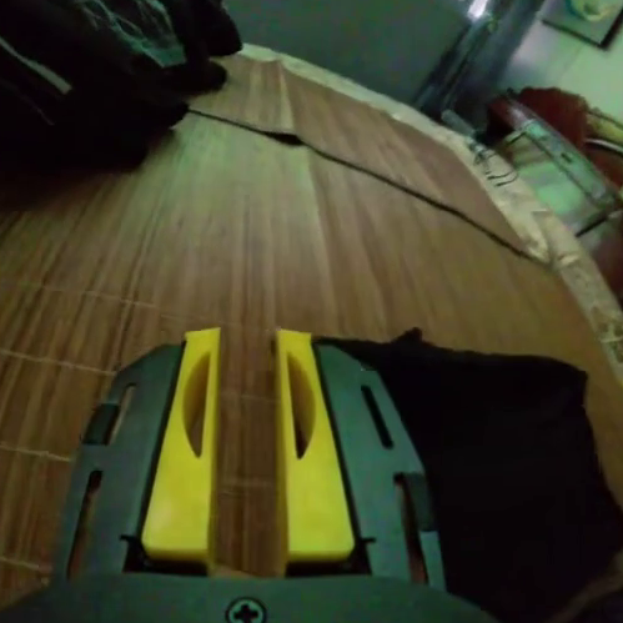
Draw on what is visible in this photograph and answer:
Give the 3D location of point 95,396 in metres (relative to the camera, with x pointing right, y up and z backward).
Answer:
(-0.132, -0.051, -0.185)

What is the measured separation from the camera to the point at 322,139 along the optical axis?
0.619 m

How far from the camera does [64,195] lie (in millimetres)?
272

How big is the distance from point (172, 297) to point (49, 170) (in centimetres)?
21.2

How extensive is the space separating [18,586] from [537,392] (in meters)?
0.554

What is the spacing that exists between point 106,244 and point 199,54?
0.457 meters

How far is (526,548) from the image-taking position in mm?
253

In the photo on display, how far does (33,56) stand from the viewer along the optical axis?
0.725ft

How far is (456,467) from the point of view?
27.8 cm

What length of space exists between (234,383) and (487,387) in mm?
294

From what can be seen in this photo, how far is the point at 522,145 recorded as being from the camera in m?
1.330

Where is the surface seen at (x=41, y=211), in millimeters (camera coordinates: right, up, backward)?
(-236, 97, -248)

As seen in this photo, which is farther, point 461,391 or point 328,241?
point 328,241

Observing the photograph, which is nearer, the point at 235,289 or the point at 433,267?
the point at 235,289

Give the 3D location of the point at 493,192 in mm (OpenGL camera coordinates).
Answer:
(612, 392, -1073)

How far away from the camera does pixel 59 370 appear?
182 millimetres

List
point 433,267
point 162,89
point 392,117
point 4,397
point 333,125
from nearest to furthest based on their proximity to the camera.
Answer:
point 4,397 → point 162,89 → point 433,267 → point 333,125 → point 392,117

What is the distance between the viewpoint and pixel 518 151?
133.0cm

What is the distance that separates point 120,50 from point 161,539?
1.387ft

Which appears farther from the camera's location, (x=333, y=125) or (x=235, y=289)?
(x=333, y=125)

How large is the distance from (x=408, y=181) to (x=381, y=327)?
44.5 cm

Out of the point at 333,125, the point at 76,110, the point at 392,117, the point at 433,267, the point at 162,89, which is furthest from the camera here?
the point at 392,117

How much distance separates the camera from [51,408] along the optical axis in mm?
165
